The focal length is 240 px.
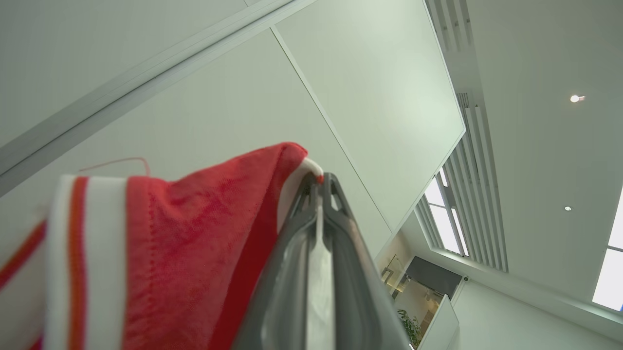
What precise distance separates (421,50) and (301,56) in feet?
2.108

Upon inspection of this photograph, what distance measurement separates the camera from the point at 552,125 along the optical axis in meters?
1.715

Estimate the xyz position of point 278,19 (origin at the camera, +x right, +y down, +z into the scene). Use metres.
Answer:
(-0.094, -0.429, 0.680)

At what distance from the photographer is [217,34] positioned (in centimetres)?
58.5

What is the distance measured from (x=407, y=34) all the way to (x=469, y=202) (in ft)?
8.656

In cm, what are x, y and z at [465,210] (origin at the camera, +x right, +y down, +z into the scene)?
(197.7, 54.6, 301.3)

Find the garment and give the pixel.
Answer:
(194, 233)

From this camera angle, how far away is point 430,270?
4090mm

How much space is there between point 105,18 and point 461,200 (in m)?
3.487

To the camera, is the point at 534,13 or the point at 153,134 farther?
the point at 534,13

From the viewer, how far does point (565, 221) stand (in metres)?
2.102

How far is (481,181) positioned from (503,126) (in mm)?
775

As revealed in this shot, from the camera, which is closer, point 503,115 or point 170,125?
point 170,125

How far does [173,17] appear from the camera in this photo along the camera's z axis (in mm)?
527

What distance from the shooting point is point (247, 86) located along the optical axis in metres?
0.638

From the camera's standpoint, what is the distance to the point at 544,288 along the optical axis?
109.77 inches

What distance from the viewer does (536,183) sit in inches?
82.82

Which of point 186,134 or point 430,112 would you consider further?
point 430,112
